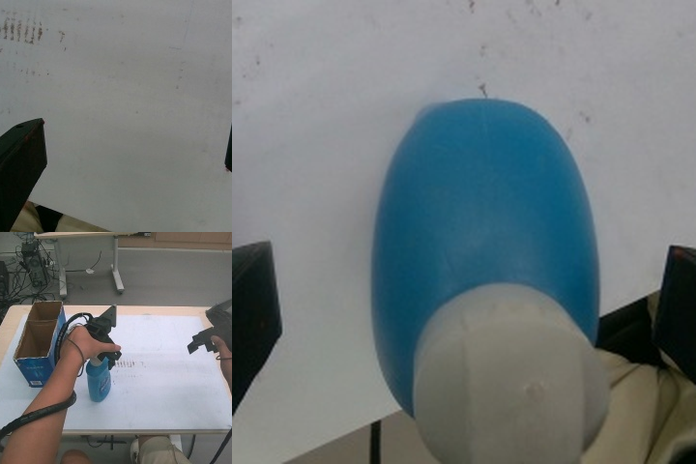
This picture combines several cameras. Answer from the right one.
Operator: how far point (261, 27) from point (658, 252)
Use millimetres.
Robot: 279 mm
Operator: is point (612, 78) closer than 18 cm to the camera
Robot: No
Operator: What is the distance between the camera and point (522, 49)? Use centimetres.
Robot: 24.1 cm
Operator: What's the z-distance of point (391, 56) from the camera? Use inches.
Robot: 9.1 in
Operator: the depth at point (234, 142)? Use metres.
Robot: 0.231 m
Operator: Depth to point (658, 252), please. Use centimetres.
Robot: 29.2 cm
